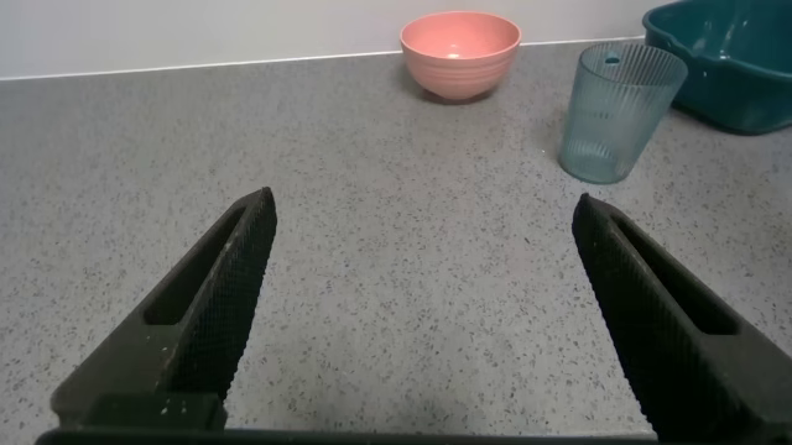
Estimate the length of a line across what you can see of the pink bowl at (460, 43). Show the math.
Actual span: about 12.8 cm
Edges: (405, 55), (515, 55)
Span in the image = 515 - 405 = 110 px
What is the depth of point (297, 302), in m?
0.318
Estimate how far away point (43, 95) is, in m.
0.600
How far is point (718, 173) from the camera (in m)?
0.394
